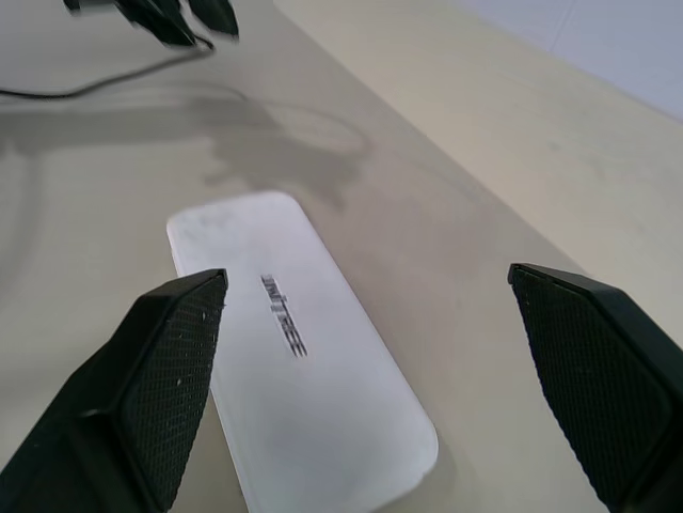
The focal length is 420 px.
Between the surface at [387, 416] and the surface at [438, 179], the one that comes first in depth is the surface at [387, 416].
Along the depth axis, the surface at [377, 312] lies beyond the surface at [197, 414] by 15 centimetres.
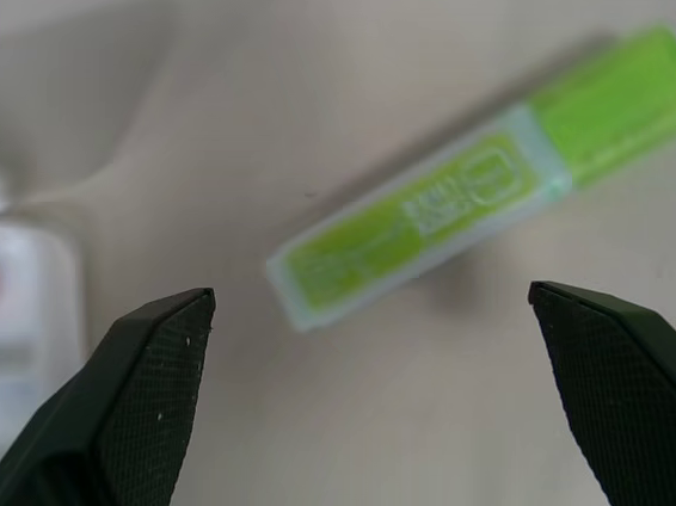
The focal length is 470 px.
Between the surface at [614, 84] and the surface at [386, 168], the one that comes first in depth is the surface at [614, 84].
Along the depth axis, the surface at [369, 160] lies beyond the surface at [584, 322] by 4 centimetres.
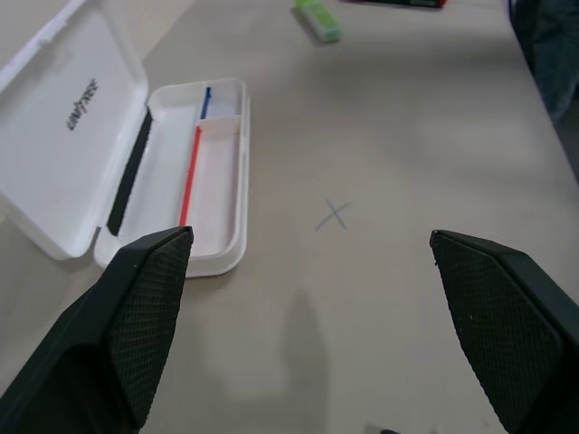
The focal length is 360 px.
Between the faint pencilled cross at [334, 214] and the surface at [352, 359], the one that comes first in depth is the surface at [352, 359].
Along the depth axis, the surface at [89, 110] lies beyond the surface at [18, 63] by 6 centimetres.
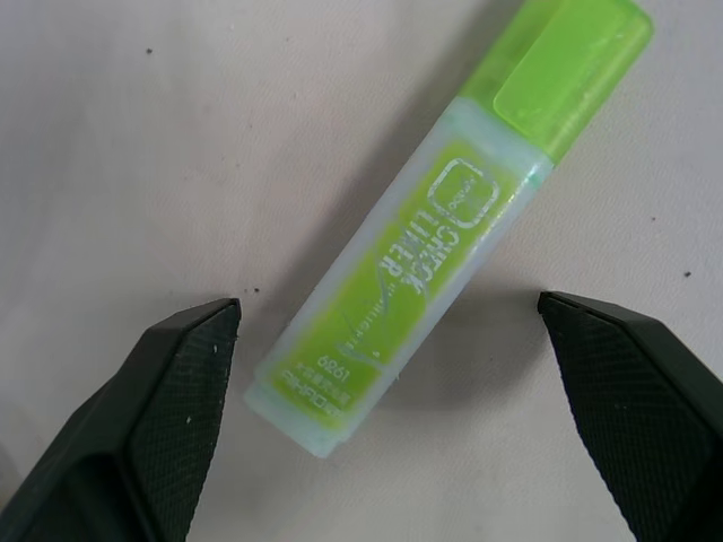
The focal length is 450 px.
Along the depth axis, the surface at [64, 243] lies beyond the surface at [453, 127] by 2 centimetres.
